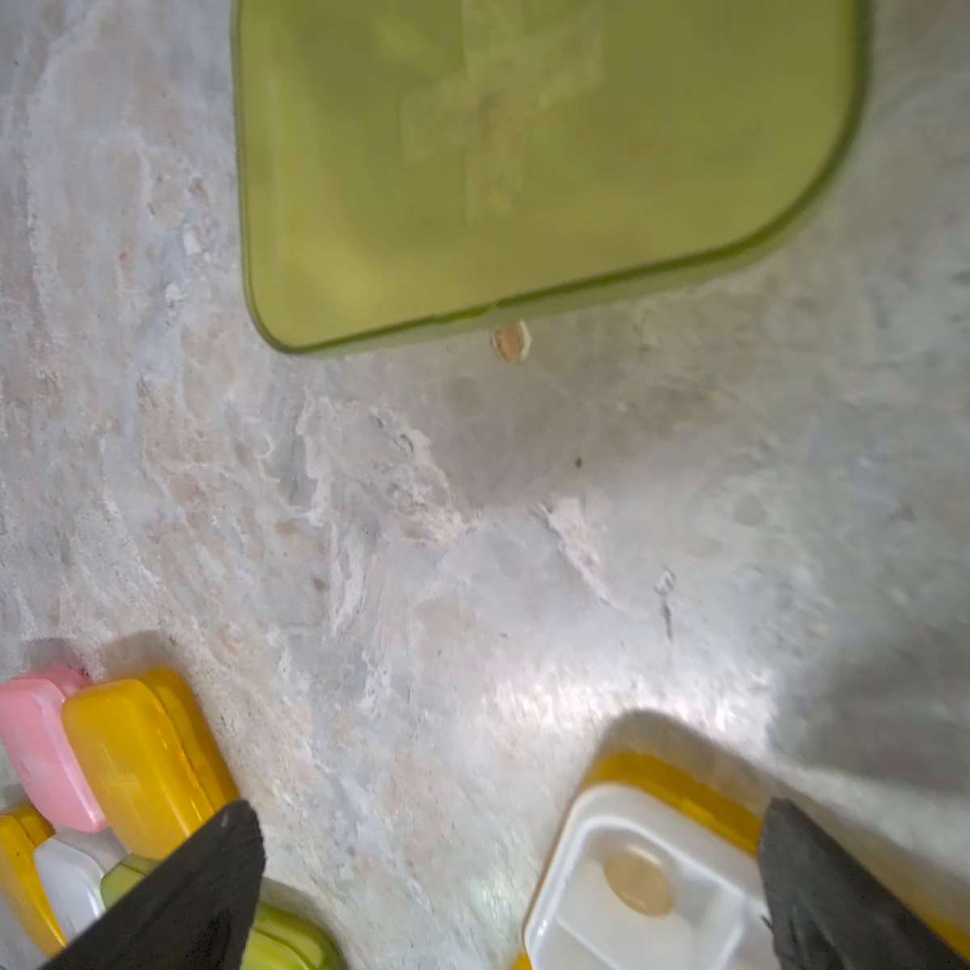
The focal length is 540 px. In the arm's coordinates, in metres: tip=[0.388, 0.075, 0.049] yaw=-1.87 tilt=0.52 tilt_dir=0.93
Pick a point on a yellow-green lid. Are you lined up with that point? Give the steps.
Yellow-green lid: at (499, 159)
Spot straight below the gripper: (578, 706)
Offset right in the image ≈ -0.017 m
Offset up in the image ≈ 0.104 m
Image right, in the arm's axes = (cos(yaw), sin(yaw)) = (cos(-1.87), sin(-1.87)) = (-0.295, -0.956)
Image up, in the arm's axes = (-sin(yaw), cos(yaw)) = (0.956, -0.295)
Move = offset right × image right + offset up × image up = -0.017 × (-0.295, -0.956) + 0.104 × (0.956, -0.295) = (0.104, -0.014) m
New position = tip + move = (0.388, 0.075) + (0.104, -0.014) = (0.492, 0.061) m
Distance to move = √(0.104² + (-0.014)²) = 0.105 m
Lined up (within 0.02 m)? 0.105 ≥ 0.02, so no
